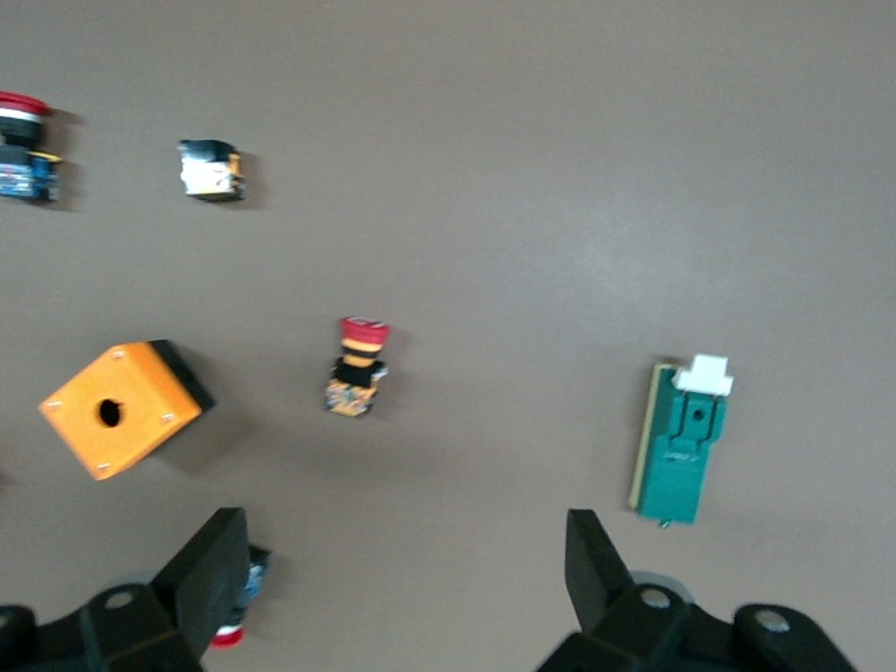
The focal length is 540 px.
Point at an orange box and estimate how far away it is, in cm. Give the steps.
Pixel: (137, 395)
Edges: (94, 361), (157, 446)
Span in the image = √((157 − 94)² + (446 − 361)²) = 106 px
True span ≈ 7.6 cm
Depth = focal length × true span ÷ span in the image = 540 × 7.6 ÷ 106 = 38.7 cm
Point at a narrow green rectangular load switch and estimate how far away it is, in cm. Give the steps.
Pixel: (689, 398)
Edges: (643, 432), (711, 445)
Span in the image = √((711 − 643)² + (445 − 432)²) = 69 px
True span ≈ 5.0 cm
Depth = focal length × true span ÷ span in the image = 540 × 5.0 ÷ 69 = 39.1 cm
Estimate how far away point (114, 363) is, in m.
0.388
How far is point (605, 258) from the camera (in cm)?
43.0
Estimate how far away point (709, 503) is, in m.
0.444
